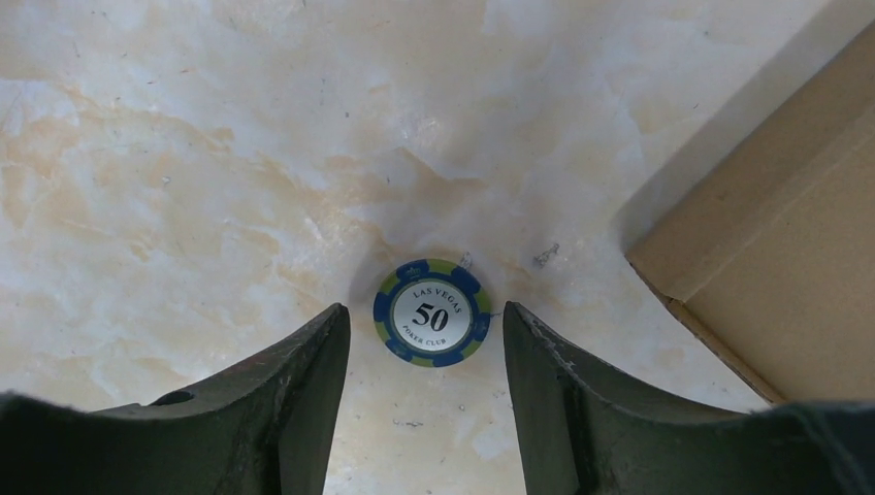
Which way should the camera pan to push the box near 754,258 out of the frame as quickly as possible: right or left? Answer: Left
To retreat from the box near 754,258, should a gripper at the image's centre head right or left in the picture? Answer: Left
